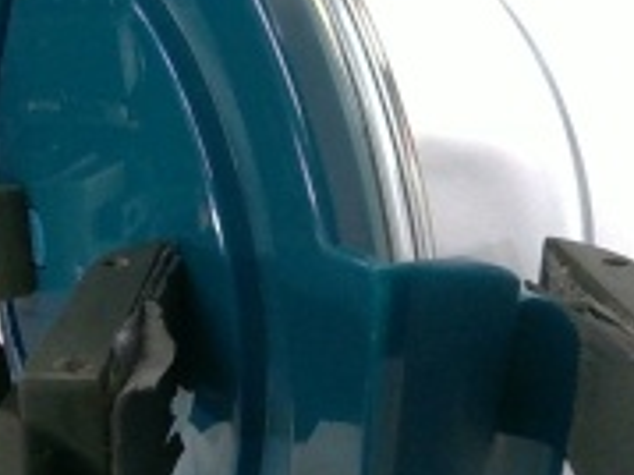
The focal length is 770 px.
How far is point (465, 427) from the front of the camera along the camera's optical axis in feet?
0.25

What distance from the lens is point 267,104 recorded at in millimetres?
82

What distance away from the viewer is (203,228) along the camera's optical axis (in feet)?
0.30

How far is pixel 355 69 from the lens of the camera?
0.09 m

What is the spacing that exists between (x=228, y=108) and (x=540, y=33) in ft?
0.43

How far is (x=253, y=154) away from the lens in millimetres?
85

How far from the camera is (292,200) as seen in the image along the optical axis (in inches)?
3.16

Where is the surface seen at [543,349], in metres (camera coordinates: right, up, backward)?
(0.024, -0.012, -0.083)

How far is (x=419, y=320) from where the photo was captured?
0.237 ft

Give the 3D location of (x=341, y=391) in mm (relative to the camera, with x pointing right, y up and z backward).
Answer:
(2, -15, -76)

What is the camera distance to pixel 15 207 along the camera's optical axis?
0.17 metres

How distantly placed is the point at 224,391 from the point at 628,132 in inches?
4.76

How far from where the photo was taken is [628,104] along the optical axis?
0.17m

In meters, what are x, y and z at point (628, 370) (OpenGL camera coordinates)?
(0.030, -0.013, -0.075)
